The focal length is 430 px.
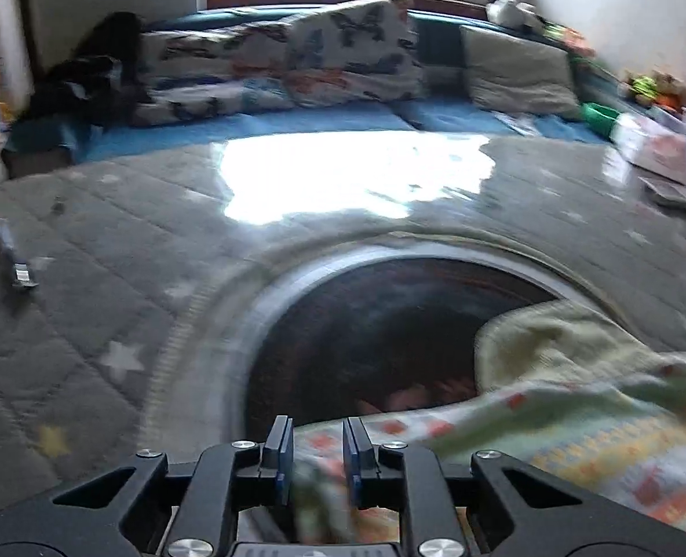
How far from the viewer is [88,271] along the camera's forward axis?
26.7cm

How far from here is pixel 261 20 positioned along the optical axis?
5.150 ft

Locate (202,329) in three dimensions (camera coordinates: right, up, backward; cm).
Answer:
(-7.9, -2.8, -23.3)

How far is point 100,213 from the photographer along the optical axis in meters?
0.32

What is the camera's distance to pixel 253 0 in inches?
71.28

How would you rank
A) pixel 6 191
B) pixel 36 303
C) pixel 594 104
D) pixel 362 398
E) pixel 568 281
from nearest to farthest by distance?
1. pixel 362 398
2. pixel 36 303
3. pixel 568 281
4. pixel 6 191
5. pixel 594 104

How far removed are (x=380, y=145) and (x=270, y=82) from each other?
1.32 metres

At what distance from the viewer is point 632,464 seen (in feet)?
0.48

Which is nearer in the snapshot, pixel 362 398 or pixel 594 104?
pixel 362 398

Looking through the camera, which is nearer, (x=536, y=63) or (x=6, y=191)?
(x=6, y=191)

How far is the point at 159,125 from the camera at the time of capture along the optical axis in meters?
1.40

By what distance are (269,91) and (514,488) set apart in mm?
1665

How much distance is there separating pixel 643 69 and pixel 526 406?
2.42m

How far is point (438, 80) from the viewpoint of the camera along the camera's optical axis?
1848mm

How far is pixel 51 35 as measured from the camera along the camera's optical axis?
4.560 ft

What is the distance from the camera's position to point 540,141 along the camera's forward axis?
1.680 feet

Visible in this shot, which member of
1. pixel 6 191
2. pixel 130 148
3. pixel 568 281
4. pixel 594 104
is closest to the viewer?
pixel 568 281

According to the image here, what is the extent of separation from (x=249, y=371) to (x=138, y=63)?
5.647 ft

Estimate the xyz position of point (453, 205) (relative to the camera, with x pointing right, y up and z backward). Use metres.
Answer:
(0.093, 0.062, -0.353)

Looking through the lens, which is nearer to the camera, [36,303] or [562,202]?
[36,303]

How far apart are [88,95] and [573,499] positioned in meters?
1.43

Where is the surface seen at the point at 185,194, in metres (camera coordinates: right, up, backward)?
(-0.133, 0.074, -0.348)

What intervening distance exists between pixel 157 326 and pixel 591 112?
2.04 meters
